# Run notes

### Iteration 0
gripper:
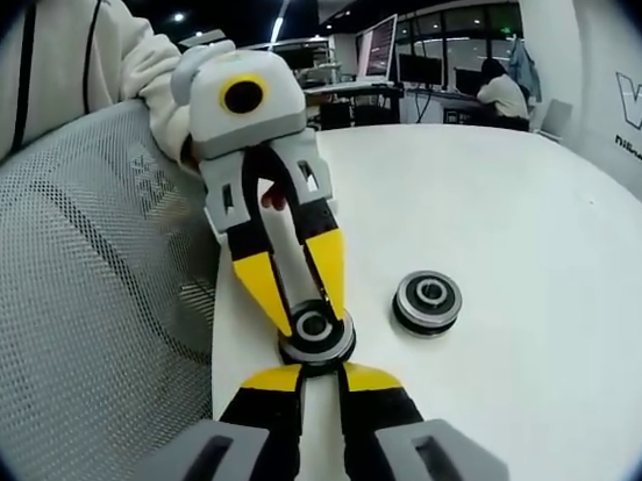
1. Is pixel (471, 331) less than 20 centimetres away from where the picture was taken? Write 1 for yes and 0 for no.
1
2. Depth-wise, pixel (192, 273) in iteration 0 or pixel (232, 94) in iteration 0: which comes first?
pixel (232, 94) in iteration 0
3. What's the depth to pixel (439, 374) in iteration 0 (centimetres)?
11.1

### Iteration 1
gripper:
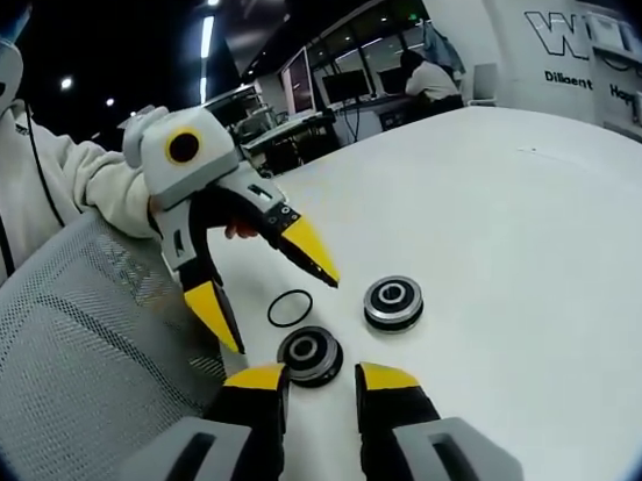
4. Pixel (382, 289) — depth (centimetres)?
16.9

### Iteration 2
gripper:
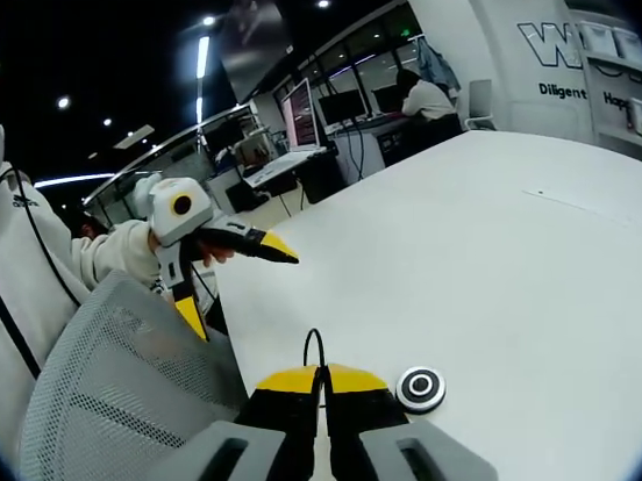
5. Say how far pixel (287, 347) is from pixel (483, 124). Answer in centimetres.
217.9

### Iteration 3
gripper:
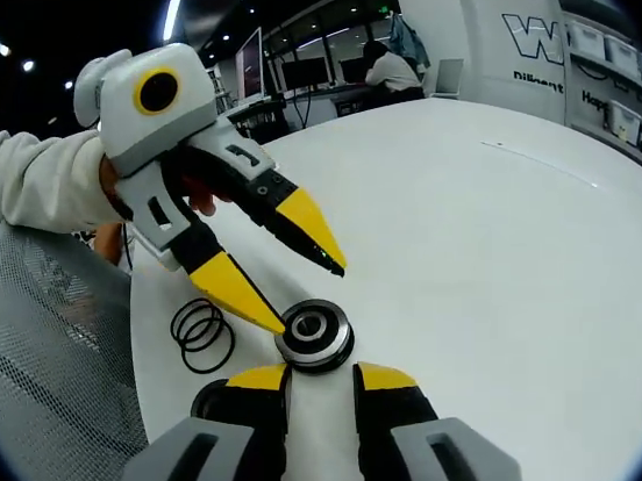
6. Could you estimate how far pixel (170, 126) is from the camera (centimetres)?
11.1
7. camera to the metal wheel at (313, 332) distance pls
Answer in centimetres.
12.4
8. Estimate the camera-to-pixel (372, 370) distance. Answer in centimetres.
9.5

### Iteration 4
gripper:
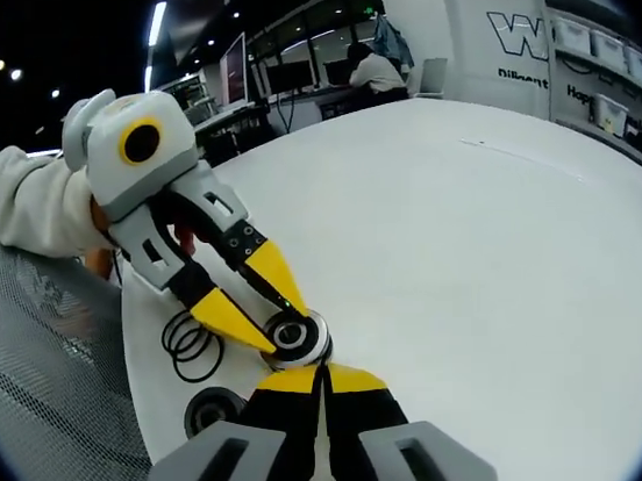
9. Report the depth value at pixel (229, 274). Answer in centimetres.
21.4
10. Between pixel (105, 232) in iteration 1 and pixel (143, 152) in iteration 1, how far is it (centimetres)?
15.6
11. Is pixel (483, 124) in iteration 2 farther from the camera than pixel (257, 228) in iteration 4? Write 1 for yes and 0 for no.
1
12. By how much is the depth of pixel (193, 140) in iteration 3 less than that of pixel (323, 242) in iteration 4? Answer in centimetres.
8.8
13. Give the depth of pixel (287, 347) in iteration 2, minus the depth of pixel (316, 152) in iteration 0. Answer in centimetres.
11.3
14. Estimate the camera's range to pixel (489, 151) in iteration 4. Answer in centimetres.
32.6
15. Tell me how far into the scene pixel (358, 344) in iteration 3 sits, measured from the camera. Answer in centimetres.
13.2
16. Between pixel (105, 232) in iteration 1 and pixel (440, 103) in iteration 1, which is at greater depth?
pixel (440, 103) in iteration 1
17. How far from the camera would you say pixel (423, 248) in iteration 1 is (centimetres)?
22.2
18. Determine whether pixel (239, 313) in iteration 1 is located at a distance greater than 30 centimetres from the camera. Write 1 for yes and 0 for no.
0
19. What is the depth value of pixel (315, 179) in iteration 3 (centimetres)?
33.2
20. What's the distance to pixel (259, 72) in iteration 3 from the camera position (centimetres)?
60.6
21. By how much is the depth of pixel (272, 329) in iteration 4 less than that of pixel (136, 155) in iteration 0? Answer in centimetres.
4.7
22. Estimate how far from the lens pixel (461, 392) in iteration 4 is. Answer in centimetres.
9.6
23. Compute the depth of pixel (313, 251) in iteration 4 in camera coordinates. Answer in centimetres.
21.4
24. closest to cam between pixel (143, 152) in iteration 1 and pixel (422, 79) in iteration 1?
pixel (143, 152) in iteration 1
